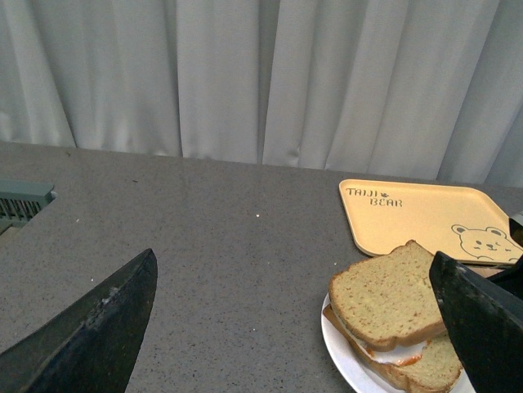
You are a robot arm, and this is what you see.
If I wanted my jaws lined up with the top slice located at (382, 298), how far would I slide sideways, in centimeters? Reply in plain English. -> I need to move sideways to line up with the top slice located at (382, 298), and the move is 11.7 cm to the right.
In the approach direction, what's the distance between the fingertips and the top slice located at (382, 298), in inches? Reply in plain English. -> Counting only the direction the gripper points, the top slice located at (382, 298) is ahead of the jaw tips by 6.5 in.
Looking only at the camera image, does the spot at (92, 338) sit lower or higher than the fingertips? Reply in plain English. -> The spot at (92, 338) is lower in the camera image.
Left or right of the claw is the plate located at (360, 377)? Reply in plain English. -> To center on the plate located at (360, 377), the arm must translate right.
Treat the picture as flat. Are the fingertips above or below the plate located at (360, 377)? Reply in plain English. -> In the picture, the fingertips are above the plate located at (360, 377).
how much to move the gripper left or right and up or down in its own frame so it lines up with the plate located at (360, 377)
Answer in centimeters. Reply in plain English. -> In the gripper's own frame, pointing the fingers straight at the plate located at (360, 377) calls for a shift of 8.8 cm to the right and 24.3 cm down.
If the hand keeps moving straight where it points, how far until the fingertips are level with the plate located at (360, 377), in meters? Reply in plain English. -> To be level with the plate located at (360, 377), the gripper must still advance 0.111 m.
